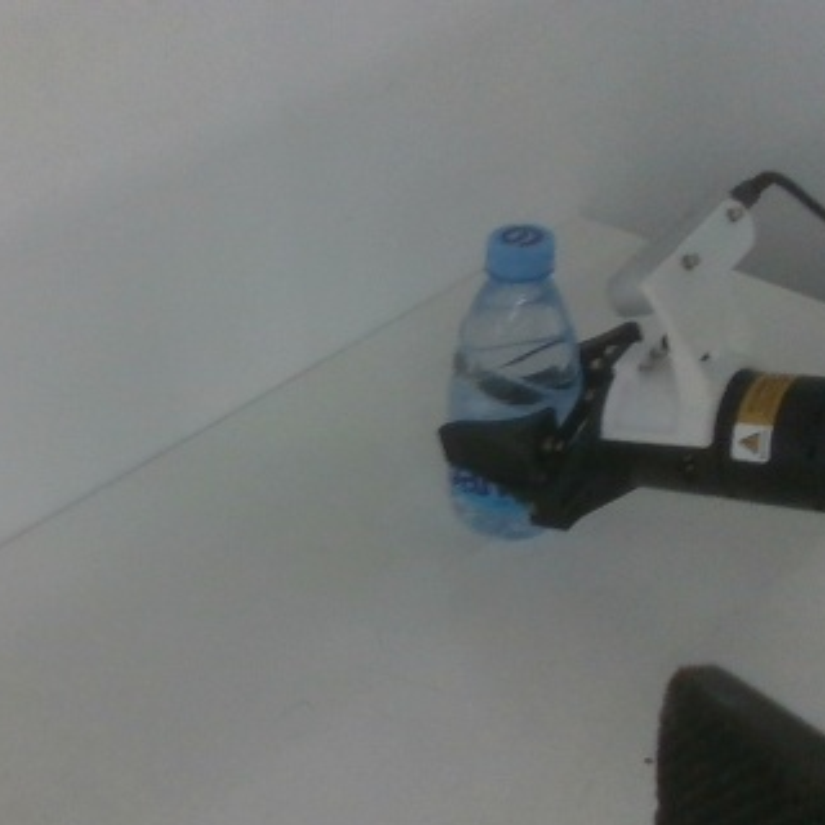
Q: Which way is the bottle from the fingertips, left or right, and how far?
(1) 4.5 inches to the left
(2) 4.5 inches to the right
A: (2)
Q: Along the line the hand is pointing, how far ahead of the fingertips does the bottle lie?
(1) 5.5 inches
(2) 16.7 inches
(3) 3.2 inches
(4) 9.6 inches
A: (2)
